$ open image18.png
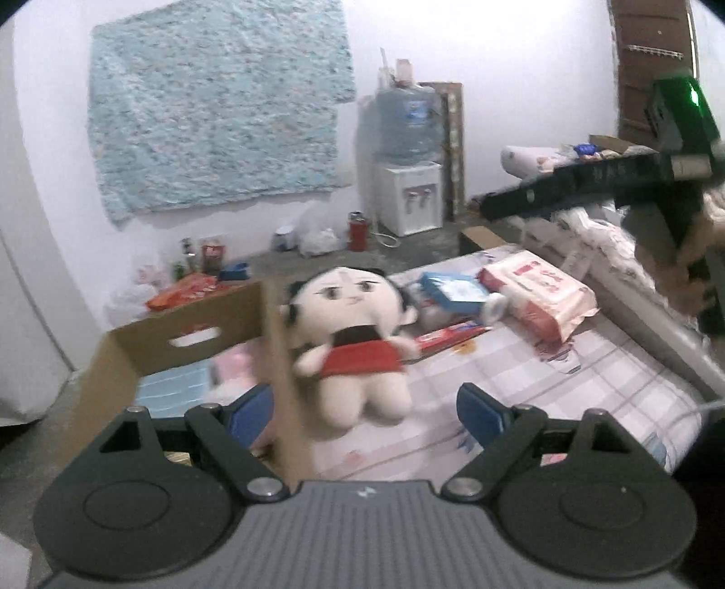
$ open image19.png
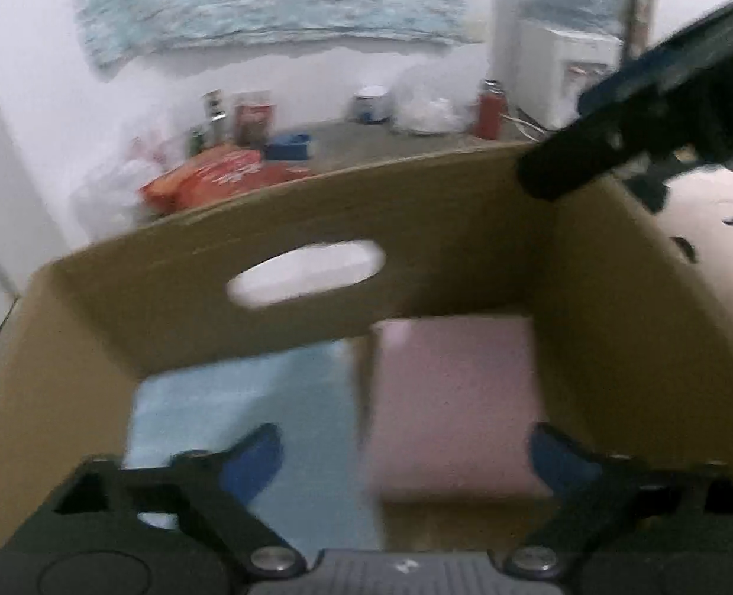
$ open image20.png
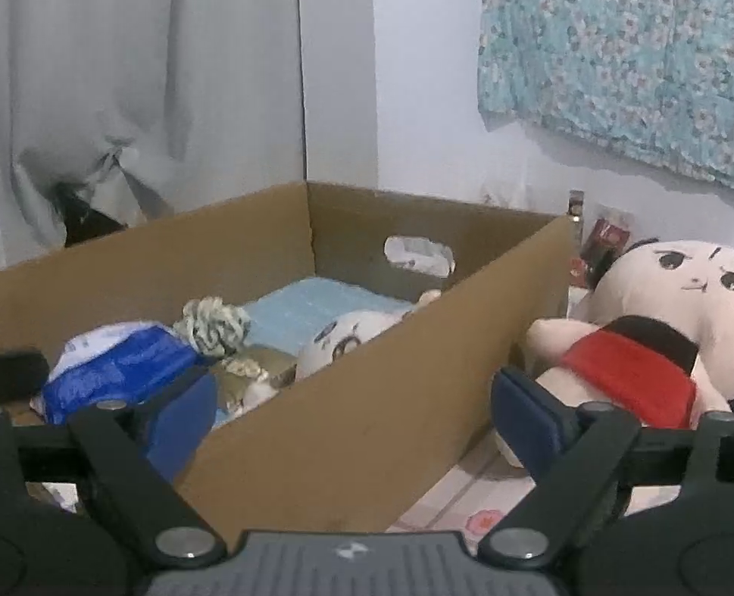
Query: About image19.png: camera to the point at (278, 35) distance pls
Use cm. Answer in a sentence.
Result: The point at (278, 35) sits about 121.0cm away.
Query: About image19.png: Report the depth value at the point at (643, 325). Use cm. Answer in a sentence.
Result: It's about 16.0cm away.
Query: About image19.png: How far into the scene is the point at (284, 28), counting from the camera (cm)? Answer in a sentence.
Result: I'd say 119.9cm.
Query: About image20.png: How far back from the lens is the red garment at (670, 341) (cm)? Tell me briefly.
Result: Approximately 26.2cm.
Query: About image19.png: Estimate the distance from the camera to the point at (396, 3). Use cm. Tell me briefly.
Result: Roughly 118.9cm from the viewpoint.
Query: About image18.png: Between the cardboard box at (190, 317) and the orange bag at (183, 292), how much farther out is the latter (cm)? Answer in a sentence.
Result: It's 94.6cm deeper.
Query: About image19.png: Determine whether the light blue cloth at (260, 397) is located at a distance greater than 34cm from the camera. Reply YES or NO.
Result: NO
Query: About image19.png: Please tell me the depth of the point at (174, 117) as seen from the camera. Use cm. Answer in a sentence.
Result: It's roughly 135.3cm from the lens.
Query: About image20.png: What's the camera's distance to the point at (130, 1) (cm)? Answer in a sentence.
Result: That's 122.9cm.
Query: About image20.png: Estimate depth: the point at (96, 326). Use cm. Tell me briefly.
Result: 39.0cm or so.
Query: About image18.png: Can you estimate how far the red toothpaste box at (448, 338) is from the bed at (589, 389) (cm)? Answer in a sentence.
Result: I get 20.7cm.
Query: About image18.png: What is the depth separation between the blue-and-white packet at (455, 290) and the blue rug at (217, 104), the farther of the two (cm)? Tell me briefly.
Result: Around 80.8cm, I think.
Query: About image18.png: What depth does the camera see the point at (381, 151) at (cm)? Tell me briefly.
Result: 160.5cm, roughly.
